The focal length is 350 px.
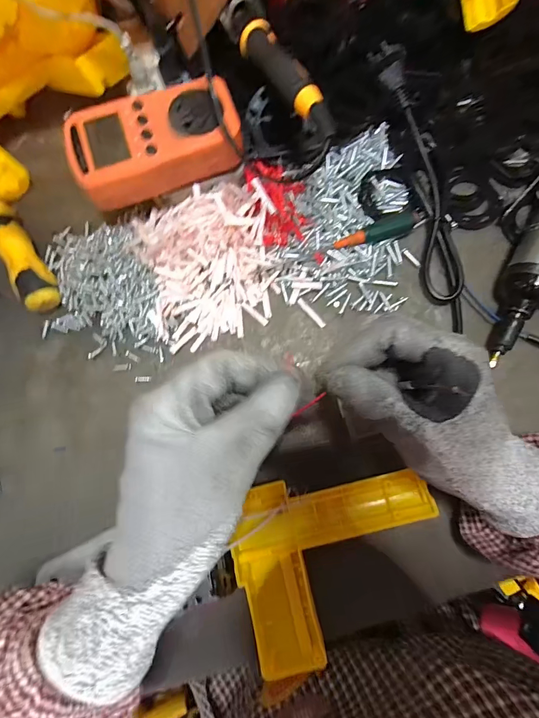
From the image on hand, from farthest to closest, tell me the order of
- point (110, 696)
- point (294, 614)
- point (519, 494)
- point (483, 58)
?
point (483, 58), point (294, 614), point (519, 494), point (110, 696)

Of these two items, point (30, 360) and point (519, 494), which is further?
point (30, 360)

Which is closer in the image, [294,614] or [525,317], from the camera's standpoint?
[294,614]

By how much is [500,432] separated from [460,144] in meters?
0.279

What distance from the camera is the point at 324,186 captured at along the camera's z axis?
31.3 cm

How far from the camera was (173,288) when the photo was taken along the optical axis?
294mm

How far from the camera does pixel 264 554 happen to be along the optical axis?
0.256 meters

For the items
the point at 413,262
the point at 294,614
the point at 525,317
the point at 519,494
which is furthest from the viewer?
the point at 413,262

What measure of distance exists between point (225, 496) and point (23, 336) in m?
0.253

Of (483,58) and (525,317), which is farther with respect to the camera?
(483,58)

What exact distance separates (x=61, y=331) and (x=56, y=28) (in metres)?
0.258

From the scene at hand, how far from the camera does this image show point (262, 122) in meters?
0.290

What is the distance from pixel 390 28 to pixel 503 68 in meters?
0.120

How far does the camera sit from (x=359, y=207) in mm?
308

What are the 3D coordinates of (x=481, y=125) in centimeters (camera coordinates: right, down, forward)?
(19.8, -21.9, 32.6)

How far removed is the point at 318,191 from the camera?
0.311 metres

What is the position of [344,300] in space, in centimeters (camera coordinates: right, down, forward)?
(6.5, -5.1, 30.0)

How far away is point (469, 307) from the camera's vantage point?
29.3cm

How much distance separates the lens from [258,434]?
0.164 meters

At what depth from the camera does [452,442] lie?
172mm

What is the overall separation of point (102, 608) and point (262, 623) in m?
0.146

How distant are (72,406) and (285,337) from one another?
0.187m

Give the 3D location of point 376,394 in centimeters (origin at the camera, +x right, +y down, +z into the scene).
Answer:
(5.2, 1.7, 17.1)
